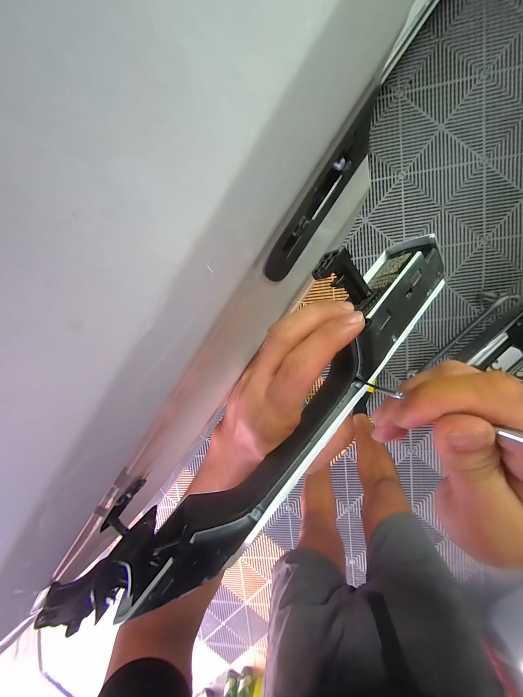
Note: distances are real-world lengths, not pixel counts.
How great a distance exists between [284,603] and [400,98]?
5.002ft

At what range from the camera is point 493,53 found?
845 millimetres

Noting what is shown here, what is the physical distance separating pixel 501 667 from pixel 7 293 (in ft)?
6.401

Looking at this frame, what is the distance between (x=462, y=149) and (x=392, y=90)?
1.077 ft

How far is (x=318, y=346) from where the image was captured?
13.7 centimetres

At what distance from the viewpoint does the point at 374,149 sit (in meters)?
0.931

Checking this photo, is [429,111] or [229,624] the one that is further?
[229,624]

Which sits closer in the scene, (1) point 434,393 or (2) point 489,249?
(1) point 434,393

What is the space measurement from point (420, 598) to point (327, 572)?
0.584 feet

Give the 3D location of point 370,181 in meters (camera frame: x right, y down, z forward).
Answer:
(0.411, -0.627, 0.939)

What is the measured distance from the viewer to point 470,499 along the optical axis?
11.5cm

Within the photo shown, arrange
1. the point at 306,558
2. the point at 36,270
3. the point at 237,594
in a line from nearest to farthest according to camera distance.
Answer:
the point at 36,270, the point at 306,558, the point at 237,594

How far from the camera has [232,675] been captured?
134.9 centimetres

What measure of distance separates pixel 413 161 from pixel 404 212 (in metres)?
0.176

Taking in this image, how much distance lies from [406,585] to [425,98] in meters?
1.423

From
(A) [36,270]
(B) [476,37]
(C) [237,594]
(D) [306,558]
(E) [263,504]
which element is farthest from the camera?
(C) [237,594]

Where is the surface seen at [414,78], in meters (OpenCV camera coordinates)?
(0.544, -0.961, 0.888)

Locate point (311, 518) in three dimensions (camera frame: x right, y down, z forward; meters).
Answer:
(0.138, 0.469, 0.691)

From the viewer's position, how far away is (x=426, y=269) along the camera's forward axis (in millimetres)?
167

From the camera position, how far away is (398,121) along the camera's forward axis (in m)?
0.912

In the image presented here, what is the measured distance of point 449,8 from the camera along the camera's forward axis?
849mm

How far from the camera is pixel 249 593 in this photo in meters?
1.300

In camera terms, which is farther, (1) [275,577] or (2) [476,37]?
(2) [476,37]
